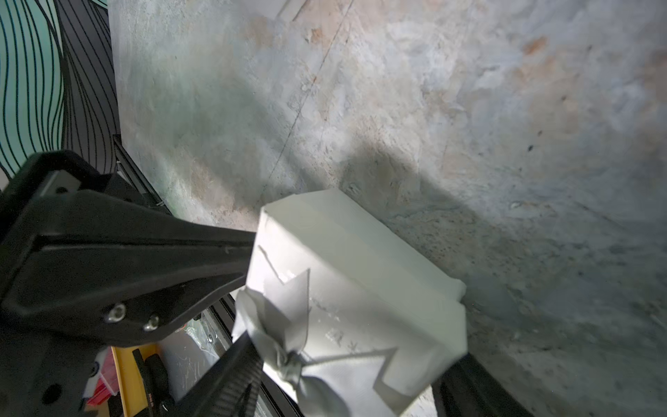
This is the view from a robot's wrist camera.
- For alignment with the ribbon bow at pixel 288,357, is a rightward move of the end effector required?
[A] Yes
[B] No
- B
